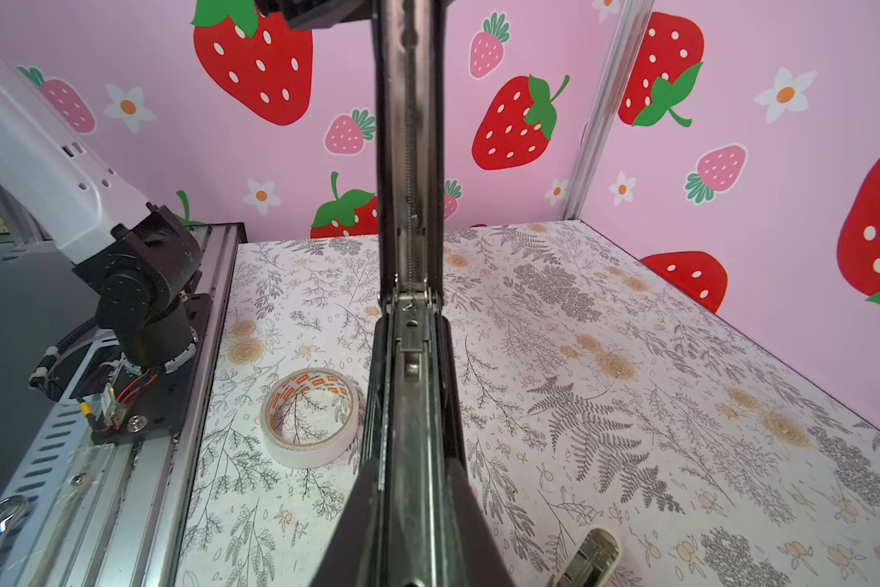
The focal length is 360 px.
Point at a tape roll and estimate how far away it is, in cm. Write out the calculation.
Pixel: (311, 415)
Edge pixels: (308, 367), (310, 468)
Size in the image = √((310 - 308)² + (468 - 367)²) = 101 px
True size ≈ 9.4 cm
Distance from the camera = focal length · true size / size in the image = 360 · 9.4 / 101 = 33.5 cm
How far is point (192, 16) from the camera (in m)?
0.496
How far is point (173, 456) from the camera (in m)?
0.322
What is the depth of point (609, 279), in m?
0.615
